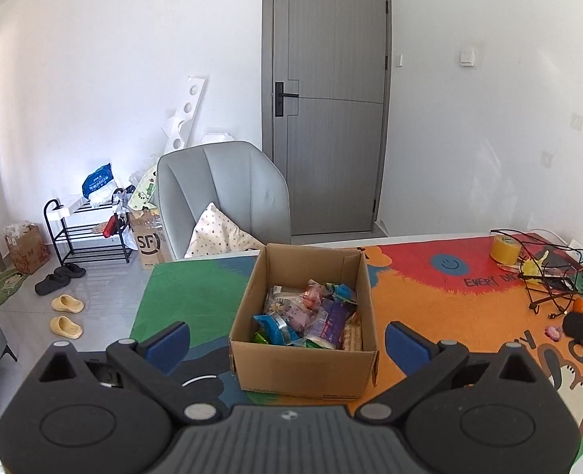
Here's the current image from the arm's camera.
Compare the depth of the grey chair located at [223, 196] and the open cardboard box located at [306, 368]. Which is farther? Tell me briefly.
The grey chair sits farther back.
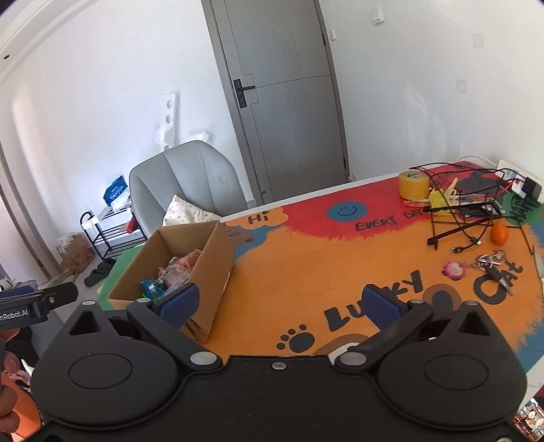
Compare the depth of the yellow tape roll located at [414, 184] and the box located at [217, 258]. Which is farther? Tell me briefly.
The yellow tape roll sits farther back.
